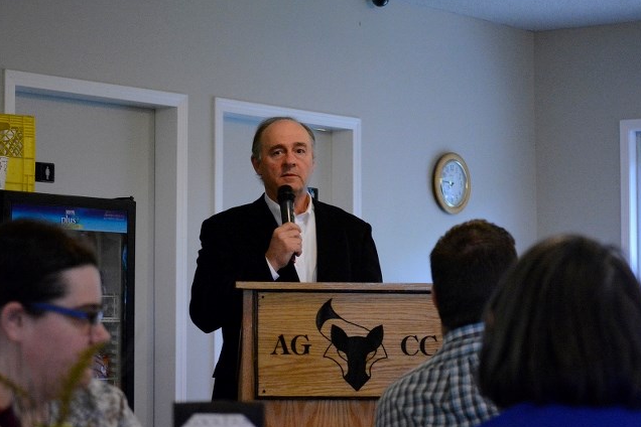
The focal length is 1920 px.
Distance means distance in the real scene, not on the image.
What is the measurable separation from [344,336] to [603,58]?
25.6ft

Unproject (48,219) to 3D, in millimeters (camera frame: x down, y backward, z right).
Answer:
(20, -6848, -969)

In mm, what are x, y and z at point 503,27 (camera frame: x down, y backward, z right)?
(-1200, -12433, 1181)

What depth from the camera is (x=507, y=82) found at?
12467 millimetres

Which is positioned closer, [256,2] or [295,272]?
[295,272]

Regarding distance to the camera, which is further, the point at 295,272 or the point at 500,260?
the point at 295,272

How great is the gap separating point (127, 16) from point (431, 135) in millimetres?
3129

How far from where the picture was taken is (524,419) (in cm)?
214

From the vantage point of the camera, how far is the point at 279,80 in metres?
10.1

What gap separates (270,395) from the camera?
4.63m

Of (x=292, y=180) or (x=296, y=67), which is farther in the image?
(x=296, y=67)

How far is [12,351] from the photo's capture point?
269 cm

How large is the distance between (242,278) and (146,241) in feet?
13.5

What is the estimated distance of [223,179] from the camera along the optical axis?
9.72 metres

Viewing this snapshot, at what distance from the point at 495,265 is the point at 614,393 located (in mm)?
1337

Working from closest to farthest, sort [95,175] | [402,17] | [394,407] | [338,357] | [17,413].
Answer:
[17,413], [394,407], [338,357], [95,175], [402,17]

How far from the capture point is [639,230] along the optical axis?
12125 mm

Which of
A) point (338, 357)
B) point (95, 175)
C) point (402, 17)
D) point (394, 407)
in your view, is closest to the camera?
point (394, 407)

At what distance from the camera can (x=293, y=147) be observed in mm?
5536

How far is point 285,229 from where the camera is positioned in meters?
4.99

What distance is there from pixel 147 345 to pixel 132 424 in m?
6.56

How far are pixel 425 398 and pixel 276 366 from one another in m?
1.46

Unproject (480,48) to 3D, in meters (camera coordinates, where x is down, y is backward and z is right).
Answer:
(-1.04, -12.15, 1.01)
